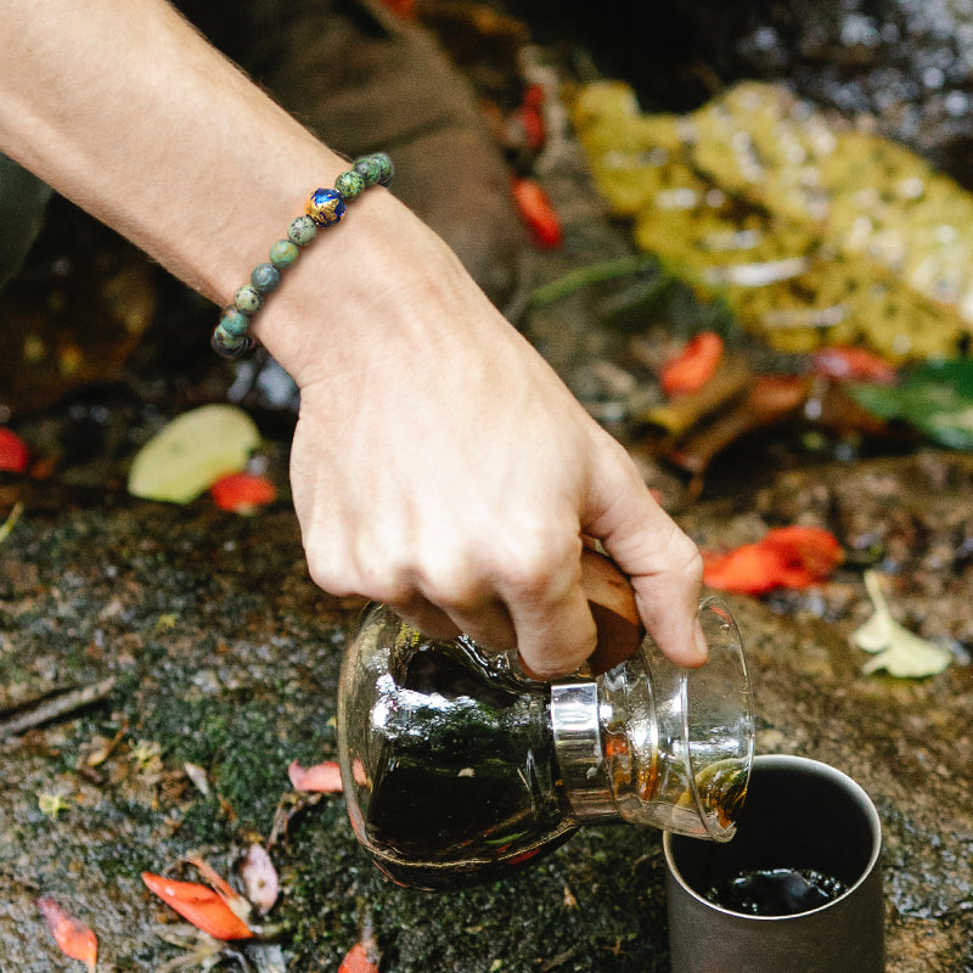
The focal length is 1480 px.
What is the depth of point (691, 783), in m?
0.436
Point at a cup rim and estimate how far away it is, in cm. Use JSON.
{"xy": [808, 766], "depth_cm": 47.4}
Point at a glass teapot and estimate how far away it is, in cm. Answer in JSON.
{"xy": [535, 741], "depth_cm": 45.3}
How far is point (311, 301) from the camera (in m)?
0.428
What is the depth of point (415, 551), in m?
0.398
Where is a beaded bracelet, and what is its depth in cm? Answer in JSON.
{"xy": [292, 247], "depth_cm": 42.3}
